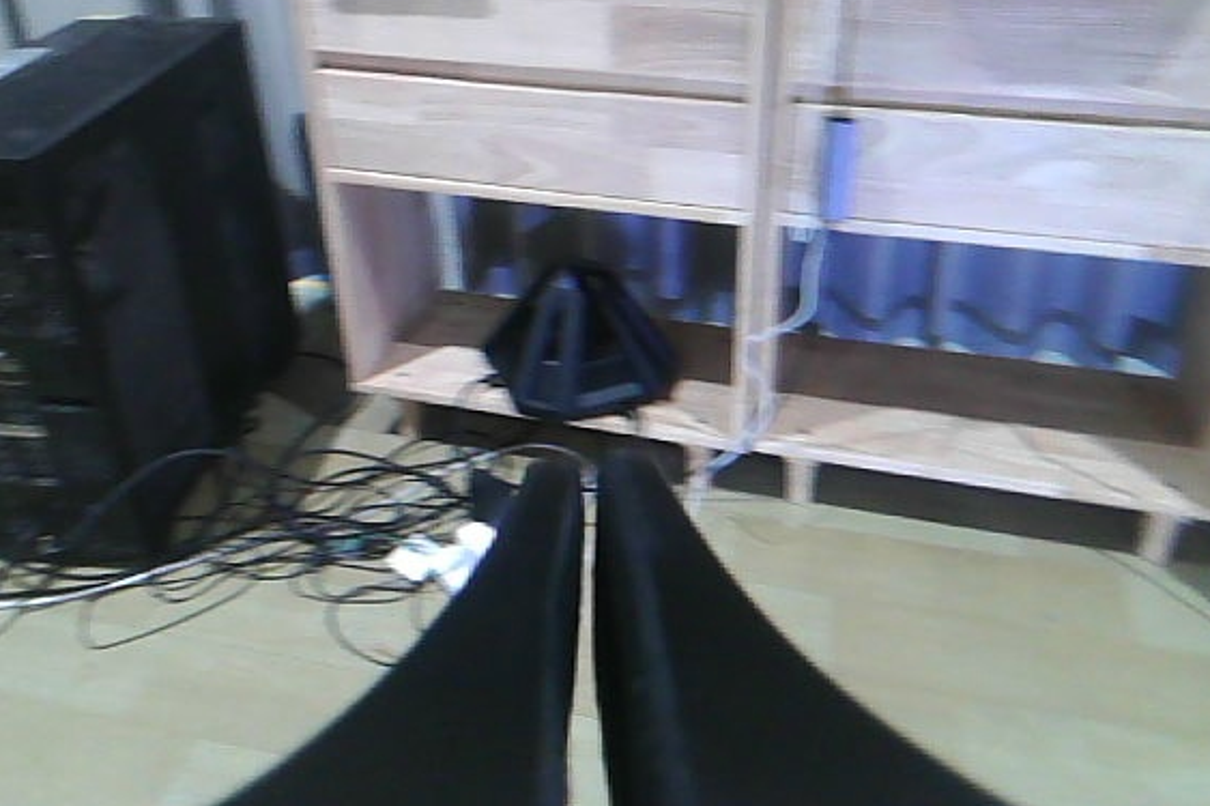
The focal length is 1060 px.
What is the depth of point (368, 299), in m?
1.558
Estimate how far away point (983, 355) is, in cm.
160.3
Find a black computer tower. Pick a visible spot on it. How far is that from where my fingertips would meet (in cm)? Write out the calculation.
Where the fingertips would meet: pixel (597, 529), depth ~ 12.0 cm
Black computer tower: pixel (110, 314), depth ~ 129.4 cm
Forward = object depth - fingertip depth = 129.4 - 12.0 = 117.4 cm
Right of the fingertips ~ -58.6 cm
Down from the fingertips ~ 3.1 cm
Distance = sqrt(forward**2 + right**2 + down**2) = sqrt(117.4**2 + (-58.6)**2 + 3.1**2) = 131.2 cm
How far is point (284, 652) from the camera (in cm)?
130.7
